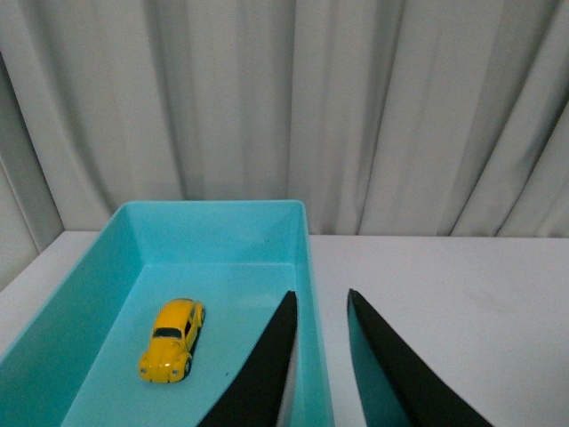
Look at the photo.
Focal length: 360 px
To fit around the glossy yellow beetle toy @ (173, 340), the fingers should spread 1.7 inches.
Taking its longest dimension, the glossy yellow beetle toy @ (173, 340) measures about 3.5 inches.
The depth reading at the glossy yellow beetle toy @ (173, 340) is 14.2 inches.
